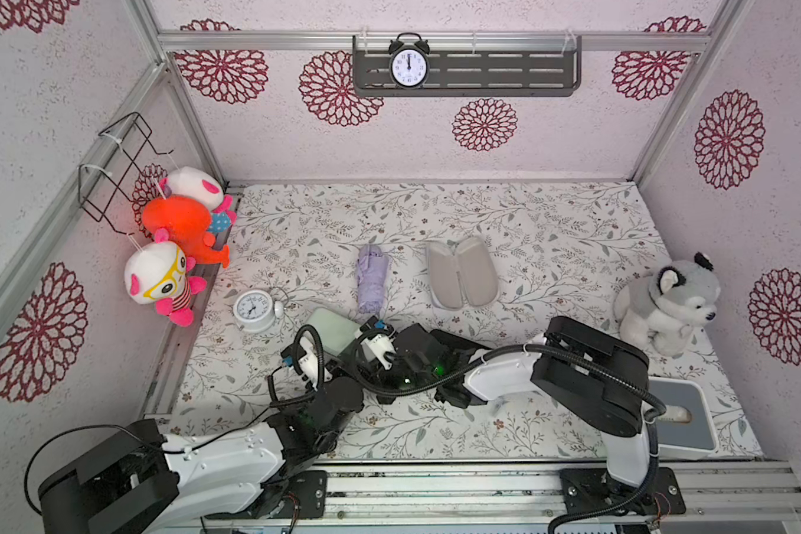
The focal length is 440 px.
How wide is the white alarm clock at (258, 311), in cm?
10.9
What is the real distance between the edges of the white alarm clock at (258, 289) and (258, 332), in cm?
9.3
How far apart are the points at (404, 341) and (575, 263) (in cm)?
55.0
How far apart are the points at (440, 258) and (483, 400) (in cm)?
44.5
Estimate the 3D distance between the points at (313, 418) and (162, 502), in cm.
24.1
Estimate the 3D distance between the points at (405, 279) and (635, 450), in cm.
58.8
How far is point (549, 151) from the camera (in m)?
1.221
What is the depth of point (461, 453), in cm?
80.4
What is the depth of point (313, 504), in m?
0.753
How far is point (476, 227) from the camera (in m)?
1.144
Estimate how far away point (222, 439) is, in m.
0.547
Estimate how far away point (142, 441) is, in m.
0.465
